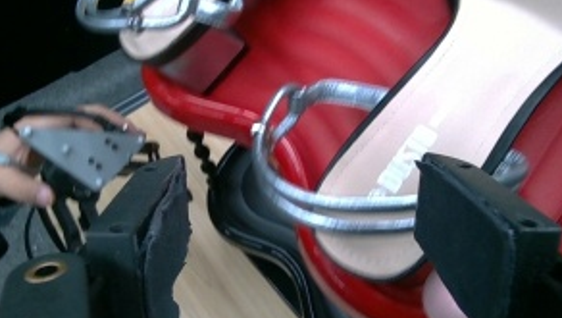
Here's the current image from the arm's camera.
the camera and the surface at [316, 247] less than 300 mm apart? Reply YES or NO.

YES

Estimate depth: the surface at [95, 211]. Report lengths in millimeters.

379 mm

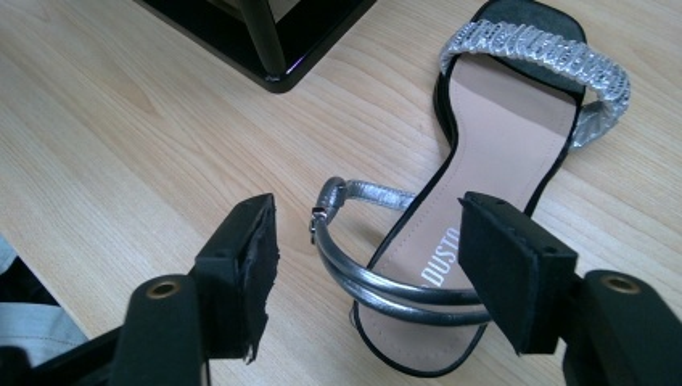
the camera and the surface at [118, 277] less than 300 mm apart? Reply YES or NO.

YES

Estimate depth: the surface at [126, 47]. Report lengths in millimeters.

267 mm

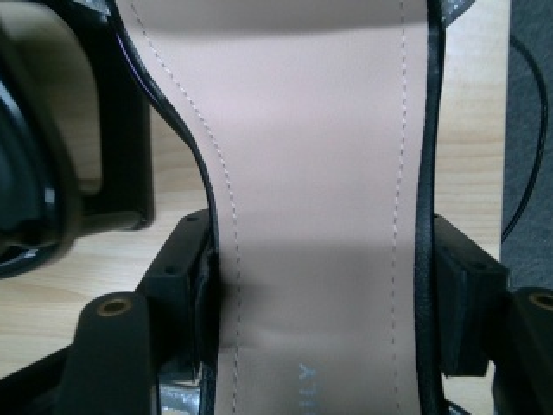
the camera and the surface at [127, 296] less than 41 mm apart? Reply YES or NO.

NO

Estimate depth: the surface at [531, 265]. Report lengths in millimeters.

890 mm

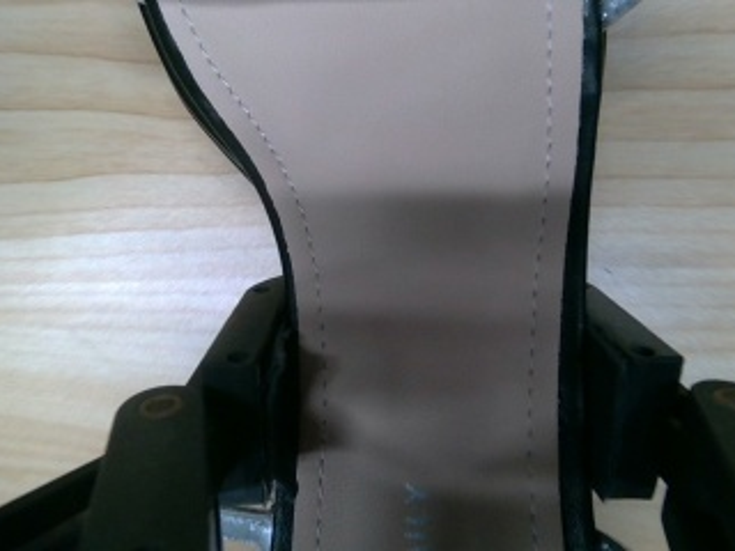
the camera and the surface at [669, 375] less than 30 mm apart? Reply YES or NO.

NO

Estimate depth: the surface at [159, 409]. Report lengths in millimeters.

65 mm

